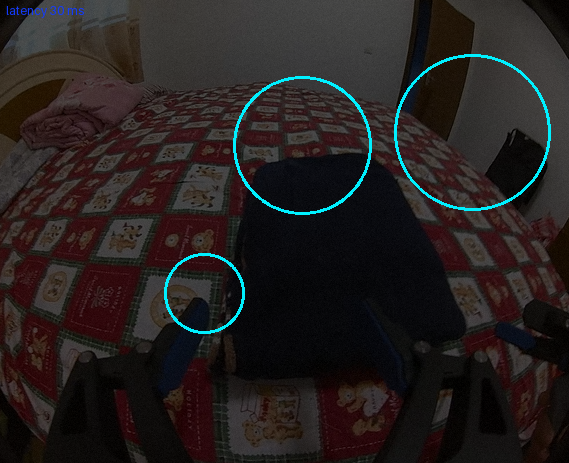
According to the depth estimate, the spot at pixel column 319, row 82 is 179.6 centimetres from the camera.
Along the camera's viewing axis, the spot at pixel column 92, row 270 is 20.6 centimetres out.
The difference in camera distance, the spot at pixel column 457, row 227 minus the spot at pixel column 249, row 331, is 20.0 centimetres.
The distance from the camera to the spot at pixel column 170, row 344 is 7.2 centimetres.
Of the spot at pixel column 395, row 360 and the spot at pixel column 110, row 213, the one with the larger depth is the spot at pixel column 110, row 213.
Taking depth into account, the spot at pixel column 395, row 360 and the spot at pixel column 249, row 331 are 9.6 centimetres apart.
